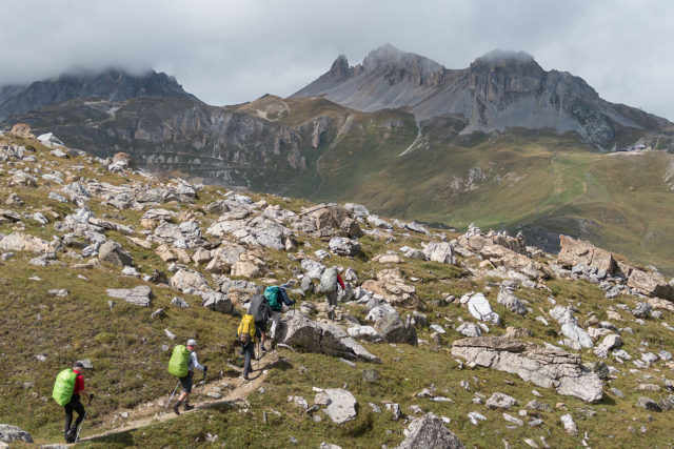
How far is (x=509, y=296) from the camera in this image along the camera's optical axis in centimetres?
3794

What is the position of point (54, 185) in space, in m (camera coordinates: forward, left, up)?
(53.88, 41.37, 5.70)

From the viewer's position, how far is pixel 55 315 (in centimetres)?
1936

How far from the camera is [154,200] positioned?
55.1 metres

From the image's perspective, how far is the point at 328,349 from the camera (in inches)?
881

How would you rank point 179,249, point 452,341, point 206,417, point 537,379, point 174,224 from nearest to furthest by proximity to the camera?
point 206,417 → point 537,379 → point 452,341 → point 179,249 → point 174,224

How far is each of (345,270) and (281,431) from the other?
25060 millimetres

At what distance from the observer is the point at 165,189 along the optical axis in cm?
5956

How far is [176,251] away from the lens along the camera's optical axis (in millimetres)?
36219

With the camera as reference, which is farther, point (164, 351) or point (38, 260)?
point (38, 260)

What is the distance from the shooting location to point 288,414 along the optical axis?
642 inches

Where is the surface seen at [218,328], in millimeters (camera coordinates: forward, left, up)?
(22469, 7229, -6362)

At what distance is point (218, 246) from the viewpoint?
1538 inches

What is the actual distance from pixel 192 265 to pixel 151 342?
51.8ft

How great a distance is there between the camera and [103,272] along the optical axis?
26.0m

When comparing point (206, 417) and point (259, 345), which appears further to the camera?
point (259, 345)

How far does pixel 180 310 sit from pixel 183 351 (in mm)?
8575

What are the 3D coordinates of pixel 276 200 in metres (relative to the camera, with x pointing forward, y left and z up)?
(71.50, 11.76, 4.70)

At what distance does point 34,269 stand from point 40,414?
12330 mm

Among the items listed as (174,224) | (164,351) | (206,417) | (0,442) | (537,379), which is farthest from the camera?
(174,224)

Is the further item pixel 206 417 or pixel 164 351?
pixel 164 351

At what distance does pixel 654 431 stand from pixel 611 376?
758cm

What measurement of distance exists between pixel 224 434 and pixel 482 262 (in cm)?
4496
